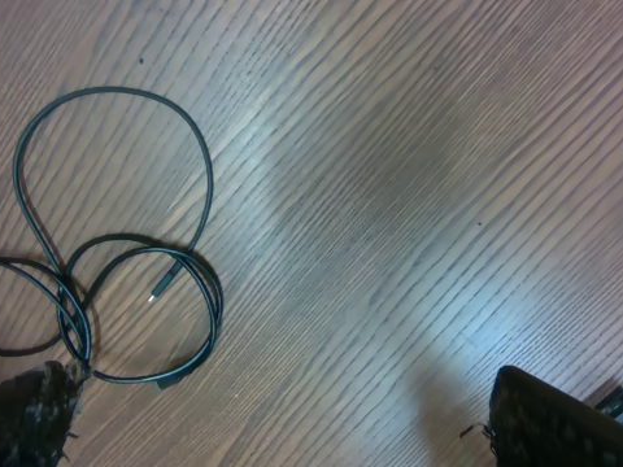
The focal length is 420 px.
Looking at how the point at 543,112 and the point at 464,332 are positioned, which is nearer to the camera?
the point at 543,112

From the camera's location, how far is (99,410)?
1.192 ft

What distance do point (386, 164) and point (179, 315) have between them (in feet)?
0.67

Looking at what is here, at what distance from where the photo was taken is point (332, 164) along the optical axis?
0.32 m

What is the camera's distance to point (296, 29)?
11.58 inches

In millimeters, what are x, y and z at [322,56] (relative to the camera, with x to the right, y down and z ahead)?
(8, -126, 298)

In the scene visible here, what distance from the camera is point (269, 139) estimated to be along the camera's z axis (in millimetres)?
311

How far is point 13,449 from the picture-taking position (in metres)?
0.07

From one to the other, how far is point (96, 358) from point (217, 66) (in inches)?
10.33

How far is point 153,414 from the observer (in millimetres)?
364

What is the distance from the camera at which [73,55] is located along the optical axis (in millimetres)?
298

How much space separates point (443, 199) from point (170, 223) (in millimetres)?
210

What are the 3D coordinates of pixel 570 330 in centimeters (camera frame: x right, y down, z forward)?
(20.4, 7.6, 34.3)

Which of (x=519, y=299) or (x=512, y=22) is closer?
(x=512, y=22)

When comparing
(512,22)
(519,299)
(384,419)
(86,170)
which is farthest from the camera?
(384,419)

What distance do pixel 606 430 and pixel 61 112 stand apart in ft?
1.17

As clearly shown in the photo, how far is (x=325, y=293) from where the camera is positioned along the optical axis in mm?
338
